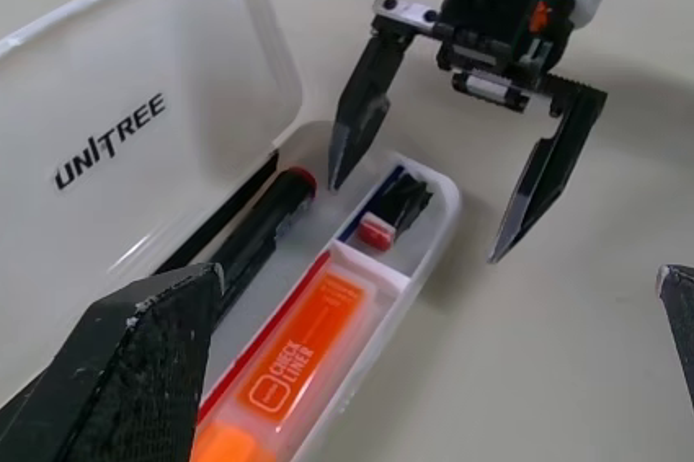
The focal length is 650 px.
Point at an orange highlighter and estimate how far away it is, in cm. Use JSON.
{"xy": [284, 379], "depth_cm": 22.4}
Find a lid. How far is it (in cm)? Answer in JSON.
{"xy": [41, 172], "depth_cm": 20.9}
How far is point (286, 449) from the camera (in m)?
0.211
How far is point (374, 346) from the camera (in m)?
0.241
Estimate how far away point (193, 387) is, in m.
0.089
